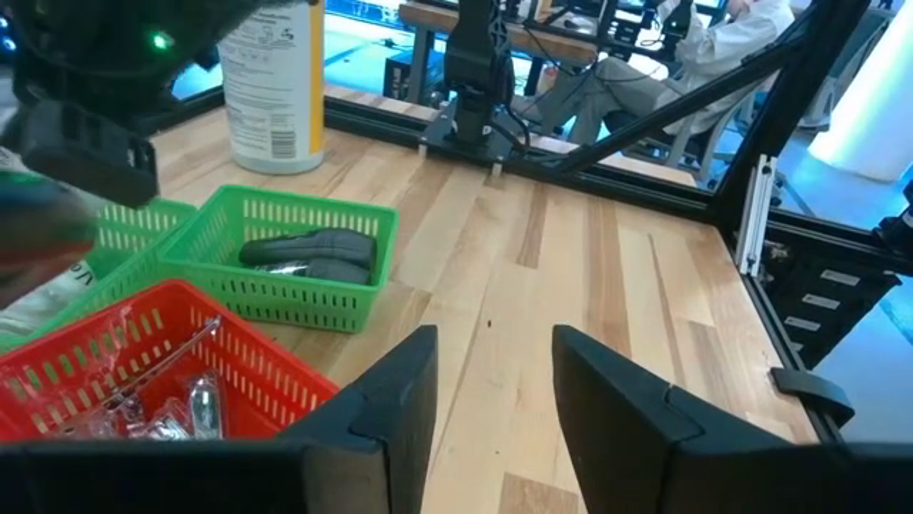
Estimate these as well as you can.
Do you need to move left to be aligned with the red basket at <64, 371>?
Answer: Yes
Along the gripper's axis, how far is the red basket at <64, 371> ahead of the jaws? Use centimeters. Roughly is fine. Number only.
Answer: 12
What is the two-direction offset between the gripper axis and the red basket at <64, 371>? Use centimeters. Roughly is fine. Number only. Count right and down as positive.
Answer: (-22, 9)
